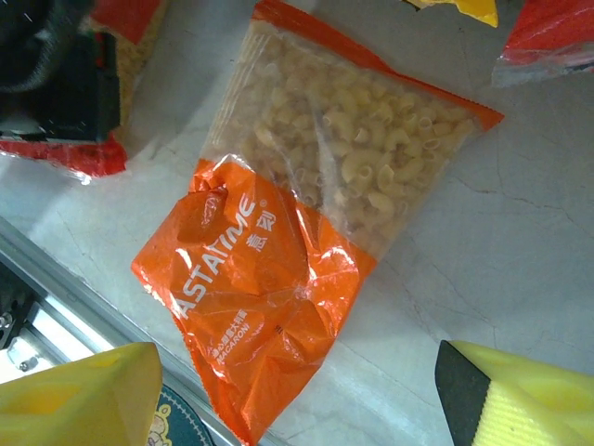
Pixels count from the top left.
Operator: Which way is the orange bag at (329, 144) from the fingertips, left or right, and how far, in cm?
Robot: 2.0 centimeters to the right
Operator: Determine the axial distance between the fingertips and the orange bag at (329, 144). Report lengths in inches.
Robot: around 6.0 inches
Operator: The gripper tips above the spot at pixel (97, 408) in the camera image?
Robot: yes
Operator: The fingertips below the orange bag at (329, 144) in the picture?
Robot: yes
